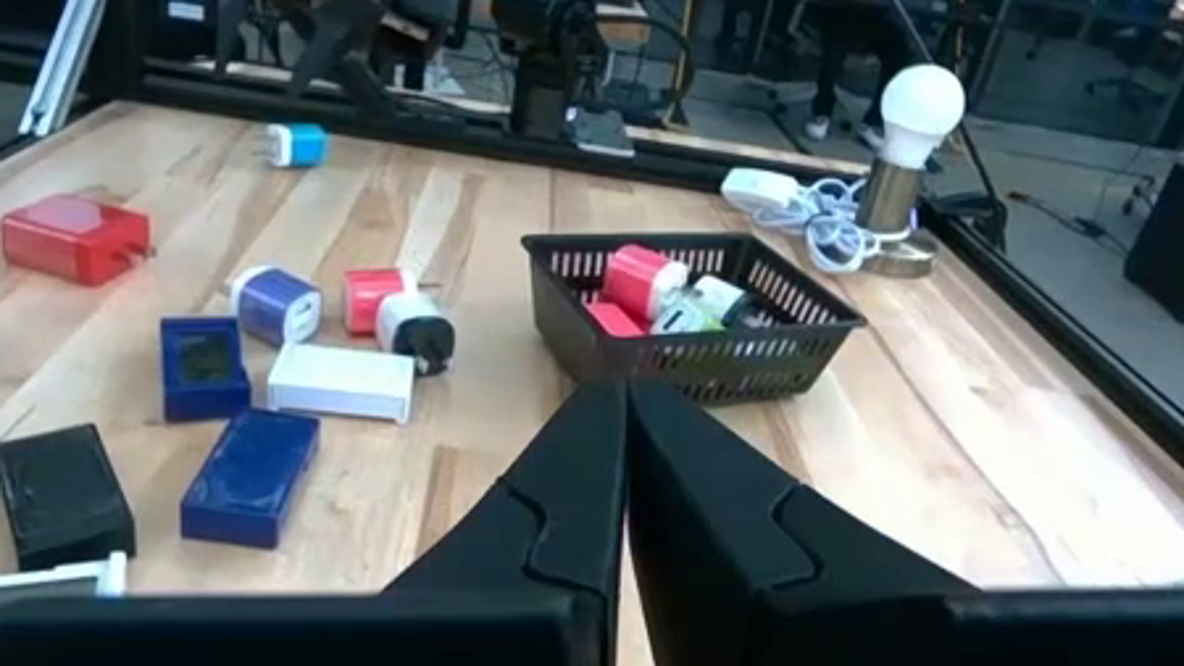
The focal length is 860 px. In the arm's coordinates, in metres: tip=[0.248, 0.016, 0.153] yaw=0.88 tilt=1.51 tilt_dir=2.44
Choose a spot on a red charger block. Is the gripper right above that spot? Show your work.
Red charger block: pixel (74, 238)
Going straight down, the gripper lands: below the image
Gap right in the image ≈ -0.245 m
Gap up in the image ≈ 0.317 m
Image right, in the arm's axes = (cos(yaw), sin(yaw)) = (cos(0.88), sin(0.88)) = (0.637, 0.771)
Image up, in the arm's axes = (-sin(yaw), cos(yaw)) = (-0.771, 0.637)
Move = gap right × image right + gap up × image up = -0.245 × (0.637, 0.771) + 0.317 × (-0.771, 0.637) = (-0.400, 0.013) m
Target = tip + move = (0.248, 0.016) + (-0.400, 0.013) = (-0.152, 0.029) m
Distance to move = √((-0.400)² + 0.013²) = 0.400 m
Lined up (within 0.02 m)? 0.400 ≥ 0.02, so no
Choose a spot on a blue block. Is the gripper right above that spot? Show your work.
Blue block: pixel (238, 493)
Going straight down, the gripper lands: below the image
Gap right in the image ≈ -0.108 m
Gap up in the image ≈ 0.157 m
Image right, in the arm's axes = (cos(yaw), sin(yaw)) = (cos(0.88), sin(0.88)) = (0.637, 0.771)
Image up, in the arm's axes = (-sin(yaw), cos(yaw)) = (-0.771, 0.637)
Move = gap right × image right + gap up × image up = -0.108 × (0.637, 0.771) + 0.157 × (-0.771, 0.637) = (-0.190, 0.017) m
Target = tip + move = (0.248, 0.016) + (-0.190, 0.017) = (0.058, 0.033) m
Distance to move = √((-0.190)² + 0.017²) = 0.191 m
Lined up (within 0.02 m)? 0.191 ≥ 0.02, so no
